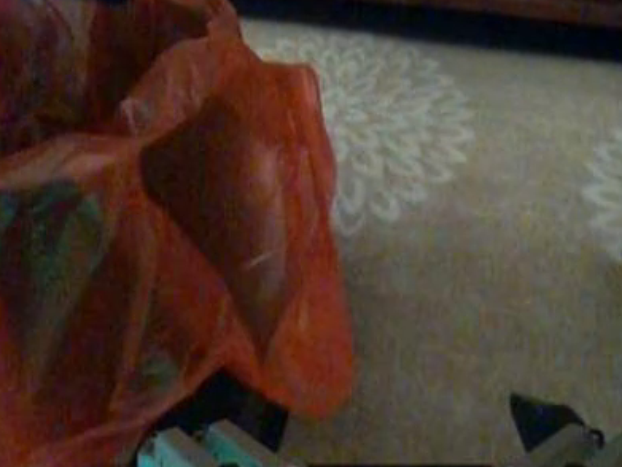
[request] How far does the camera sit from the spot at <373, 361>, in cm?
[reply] approximately 51.6 cm
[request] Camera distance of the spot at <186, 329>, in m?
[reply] approximately 0.305 m
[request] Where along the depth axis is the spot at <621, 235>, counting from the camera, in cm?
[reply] approximately 59.4 cm
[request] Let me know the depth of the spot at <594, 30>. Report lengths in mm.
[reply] approximately 924 mm
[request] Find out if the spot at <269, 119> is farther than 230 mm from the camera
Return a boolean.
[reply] true
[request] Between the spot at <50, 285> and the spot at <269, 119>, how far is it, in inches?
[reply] approximately 5.5 in
